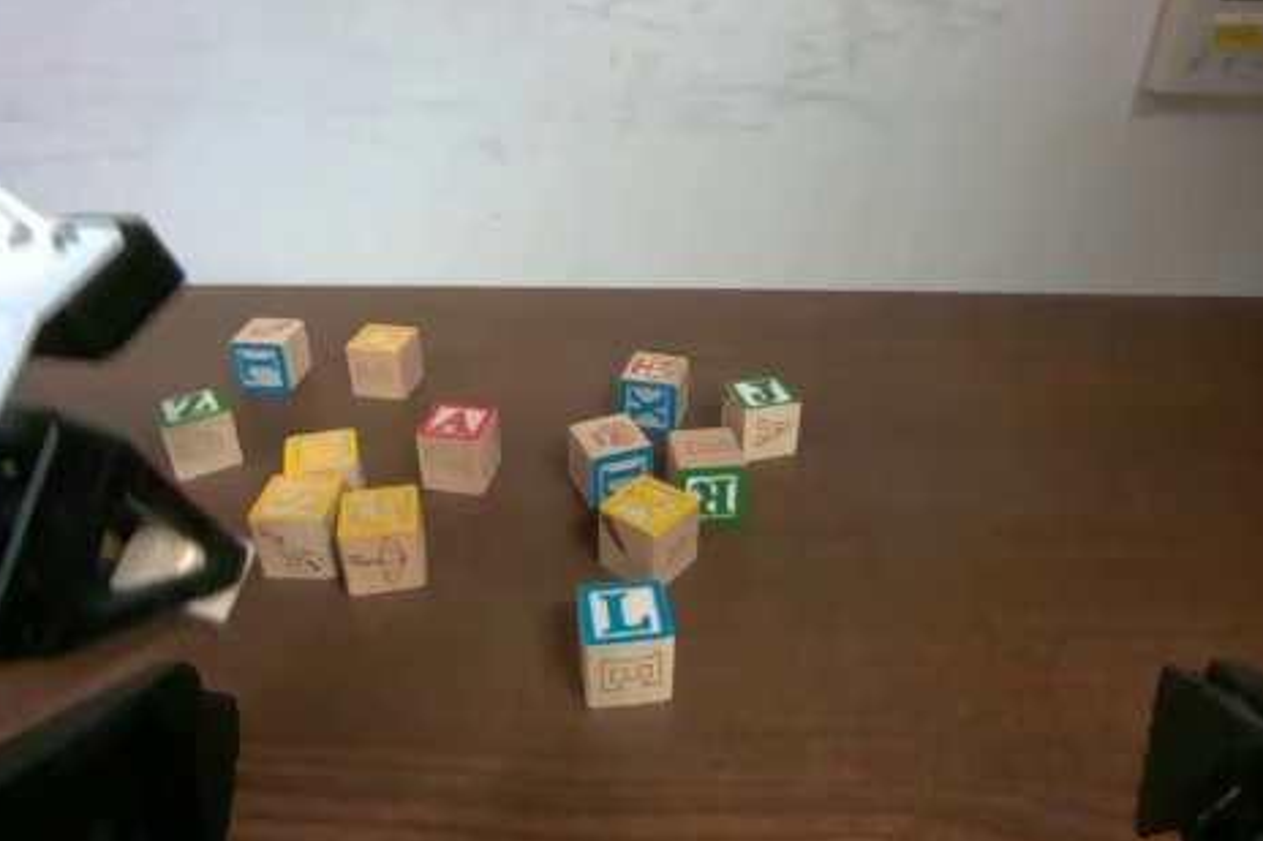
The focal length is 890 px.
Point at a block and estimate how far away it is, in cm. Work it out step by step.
Location: (627, 611)
Edges: (624, 584), (632, 703)
Span in pixels = √((632 − 624)² + (703 − 584)²) = 119 px
Real span ≈ 4.1 cm
Distance = focal length × real span ÷ span in pixels = 890 × 4.1 ÷ 119 = 30.7 cm
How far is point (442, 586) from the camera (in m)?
0.360
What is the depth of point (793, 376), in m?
0.520
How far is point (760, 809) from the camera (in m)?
0.274
